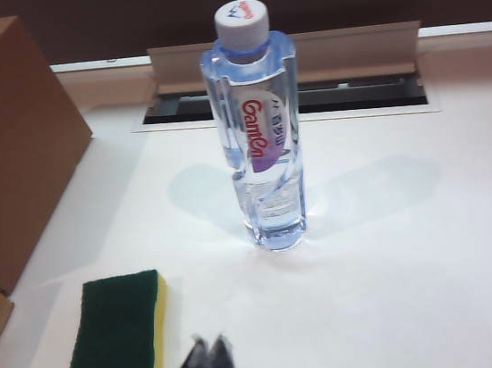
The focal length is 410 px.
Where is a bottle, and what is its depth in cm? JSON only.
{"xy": [259, 124], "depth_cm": 27.2}
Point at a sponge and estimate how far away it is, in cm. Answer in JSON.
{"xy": [118, 332], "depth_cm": 34.3}
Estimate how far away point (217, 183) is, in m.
0.471
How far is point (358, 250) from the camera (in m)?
0.389
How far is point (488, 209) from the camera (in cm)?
39.6
